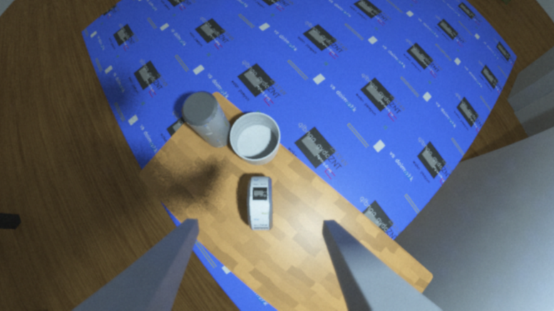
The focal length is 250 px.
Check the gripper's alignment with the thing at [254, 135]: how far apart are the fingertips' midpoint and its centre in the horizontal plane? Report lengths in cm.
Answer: Around 12 cm.
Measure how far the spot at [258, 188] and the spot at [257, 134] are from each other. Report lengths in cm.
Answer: Around 13 cm.
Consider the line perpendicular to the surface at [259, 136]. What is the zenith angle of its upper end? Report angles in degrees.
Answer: Around 0°.
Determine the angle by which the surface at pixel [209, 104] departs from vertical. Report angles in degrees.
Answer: Around 90°.
